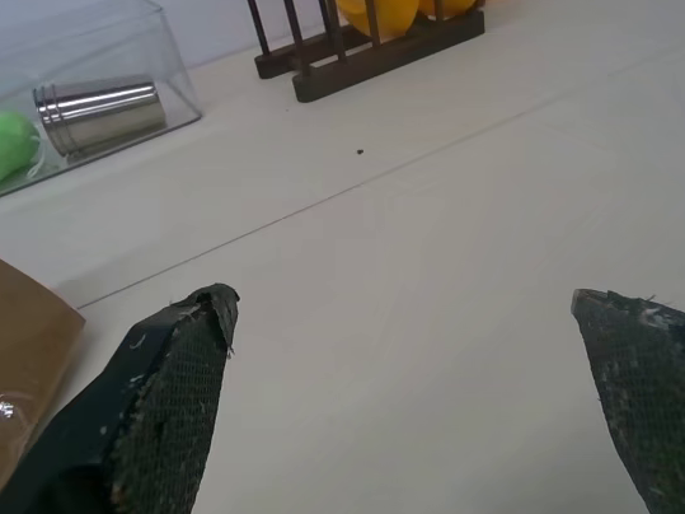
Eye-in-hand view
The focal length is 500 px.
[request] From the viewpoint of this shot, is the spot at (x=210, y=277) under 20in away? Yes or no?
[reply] Yes
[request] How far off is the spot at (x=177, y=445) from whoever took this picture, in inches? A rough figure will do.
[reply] Approximately 3in
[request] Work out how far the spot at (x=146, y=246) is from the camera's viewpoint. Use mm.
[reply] Approximately 314mm
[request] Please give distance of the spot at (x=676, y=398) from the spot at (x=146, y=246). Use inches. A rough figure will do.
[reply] Approximately 12in
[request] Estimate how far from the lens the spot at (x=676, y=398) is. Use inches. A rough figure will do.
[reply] Approximately 3in
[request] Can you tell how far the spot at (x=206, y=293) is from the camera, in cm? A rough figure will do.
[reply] Approximately 10cm
